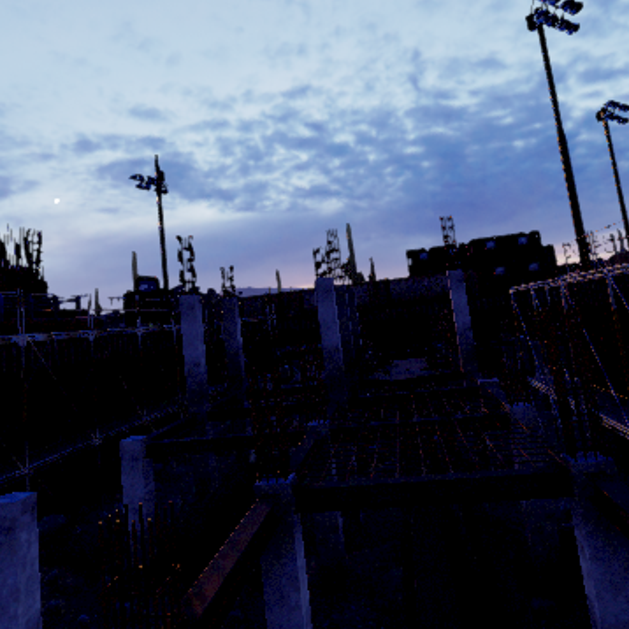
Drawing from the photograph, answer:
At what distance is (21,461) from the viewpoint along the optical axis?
18.7 m

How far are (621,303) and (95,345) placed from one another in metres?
20.2

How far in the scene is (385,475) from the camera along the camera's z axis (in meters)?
26.3

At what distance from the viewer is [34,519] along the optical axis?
35.9 ft

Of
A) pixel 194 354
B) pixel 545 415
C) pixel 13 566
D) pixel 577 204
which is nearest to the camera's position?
pixel 13 566

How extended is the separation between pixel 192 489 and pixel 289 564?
15221mm

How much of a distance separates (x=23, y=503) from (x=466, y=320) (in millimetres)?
17860

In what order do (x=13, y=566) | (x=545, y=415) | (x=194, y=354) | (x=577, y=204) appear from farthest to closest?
(x=545, y=415) > (x=577, y=204) > (x=194, y=354) > (x=13, y=566)

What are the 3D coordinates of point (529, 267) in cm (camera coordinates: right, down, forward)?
(1871, -441, 4940)

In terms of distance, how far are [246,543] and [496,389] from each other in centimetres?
1229

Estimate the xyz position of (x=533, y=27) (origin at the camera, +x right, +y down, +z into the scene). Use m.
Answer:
(9.41, -12.40, 22.88)

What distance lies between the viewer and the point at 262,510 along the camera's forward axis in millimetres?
8947

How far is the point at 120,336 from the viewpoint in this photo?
26.7 meters

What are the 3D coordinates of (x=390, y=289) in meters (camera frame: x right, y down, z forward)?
(6.88, -2.66, 51.12)

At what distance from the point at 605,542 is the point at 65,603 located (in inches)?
503

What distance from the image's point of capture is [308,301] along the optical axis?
171 feet

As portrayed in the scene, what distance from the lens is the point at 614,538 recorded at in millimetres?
9004

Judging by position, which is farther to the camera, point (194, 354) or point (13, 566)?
point (194, 354)

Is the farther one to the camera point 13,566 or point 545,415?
point 545,415

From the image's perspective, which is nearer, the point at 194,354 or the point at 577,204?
the point at 194,354

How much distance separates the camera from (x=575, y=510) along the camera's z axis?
9379 millimetres

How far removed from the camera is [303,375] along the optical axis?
14.9 meters

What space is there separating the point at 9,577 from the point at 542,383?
19593 mm
